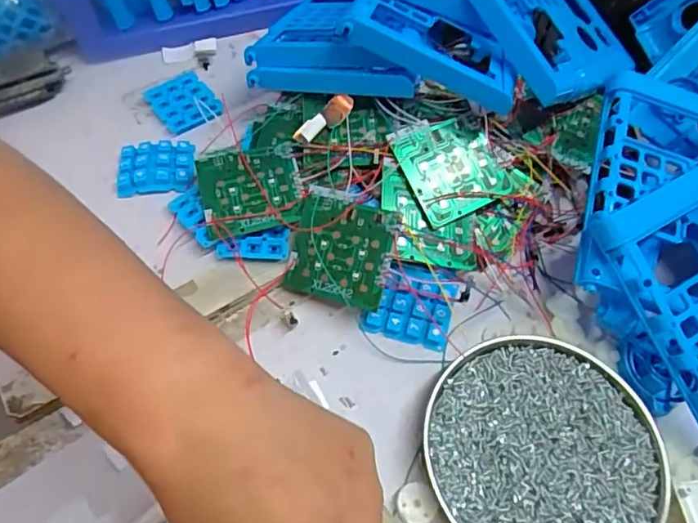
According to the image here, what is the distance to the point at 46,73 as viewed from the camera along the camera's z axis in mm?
468

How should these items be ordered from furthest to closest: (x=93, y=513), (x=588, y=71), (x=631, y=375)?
(x=588, y=71) > (x=631, y=375) > (x=93, y=513)

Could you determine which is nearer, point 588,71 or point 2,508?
point 2,508

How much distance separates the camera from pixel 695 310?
0.329 m

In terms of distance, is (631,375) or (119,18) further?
(119,18)

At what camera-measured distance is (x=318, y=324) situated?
38.6 cm

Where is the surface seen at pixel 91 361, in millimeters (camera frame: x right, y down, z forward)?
(-91, 35, 194)

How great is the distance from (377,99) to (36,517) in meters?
0.342

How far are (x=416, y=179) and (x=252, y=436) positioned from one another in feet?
0.779

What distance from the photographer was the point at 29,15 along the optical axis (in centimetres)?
47.4

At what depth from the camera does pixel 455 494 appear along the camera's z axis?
324 mm

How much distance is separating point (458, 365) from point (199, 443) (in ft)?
0.645

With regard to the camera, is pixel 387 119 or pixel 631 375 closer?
pixel 631 375

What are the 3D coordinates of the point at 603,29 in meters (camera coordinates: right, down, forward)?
(0.214, -0.195, 0.466)

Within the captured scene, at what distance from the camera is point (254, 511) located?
0.199 meters

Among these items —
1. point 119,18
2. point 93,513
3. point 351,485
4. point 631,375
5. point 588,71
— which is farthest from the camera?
point 119,18

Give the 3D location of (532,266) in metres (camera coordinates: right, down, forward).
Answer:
(0.133, 0.004, 0.405)

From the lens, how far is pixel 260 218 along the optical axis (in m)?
0.392

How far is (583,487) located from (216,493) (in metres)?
0.223

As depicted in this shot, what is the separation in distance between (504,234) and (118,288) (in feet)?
0.960

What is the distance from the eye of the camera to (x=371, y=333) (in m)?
0.382

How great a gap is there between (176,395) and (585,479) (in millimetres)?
246

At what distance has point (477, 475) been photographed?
1.096 ft
